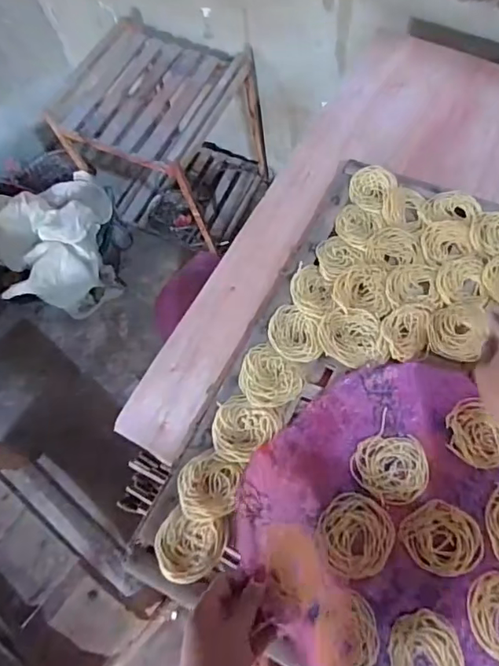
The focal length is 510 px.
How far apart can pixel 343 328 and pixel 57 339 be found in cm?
112.4

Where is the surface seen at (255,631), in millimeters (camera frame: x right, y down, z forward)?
(10, 273, 505)

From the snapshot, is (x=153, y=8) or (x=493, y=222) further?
(x=153, y=8)

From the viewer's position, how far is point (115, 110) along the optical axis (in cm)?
124.2

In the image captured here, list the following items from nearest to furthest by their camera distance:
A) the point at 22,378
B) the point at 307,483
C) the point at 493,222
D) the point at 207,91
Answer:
1. the point at 307,483
2. the point at 493,222
3. the point at 207,91
4. the point at 22,378

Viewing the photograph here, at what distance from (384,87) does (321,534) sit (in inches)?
26.73

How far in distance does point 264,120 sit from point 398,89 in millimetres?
668

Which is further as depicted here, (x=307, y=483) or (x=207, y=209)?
(x=207, y=209)

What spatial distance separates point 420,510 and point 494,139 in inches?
21.76

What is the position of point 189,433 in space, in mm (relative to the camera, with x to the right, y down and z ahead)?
(-67, 116, 634)

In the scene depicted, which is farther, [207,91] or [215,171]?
[215,171]

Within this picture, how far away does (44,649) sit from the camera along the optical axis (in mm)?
977

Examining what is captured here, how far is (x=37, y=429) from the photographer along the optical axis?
1467 mm

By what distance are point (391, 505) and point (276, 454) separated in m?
0.14

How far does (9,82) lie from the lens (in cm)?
157.5

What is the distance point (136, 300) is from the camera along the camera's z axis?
1.55 metres

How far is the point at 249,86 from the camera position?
127.5 centimetres

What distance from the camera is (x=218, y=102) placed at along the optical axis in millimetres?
1166

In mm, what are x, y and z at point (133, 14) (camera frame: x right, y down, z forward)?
(-299, -832, 1280)

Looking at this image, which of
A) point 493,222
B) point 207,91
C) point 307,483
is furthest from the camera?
point 207,91

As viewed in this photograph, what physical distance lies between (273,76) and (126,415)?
976mm

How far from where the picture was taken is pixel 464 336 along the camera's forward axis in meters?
0.60

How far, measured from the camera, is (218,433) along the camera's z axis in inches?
23.81
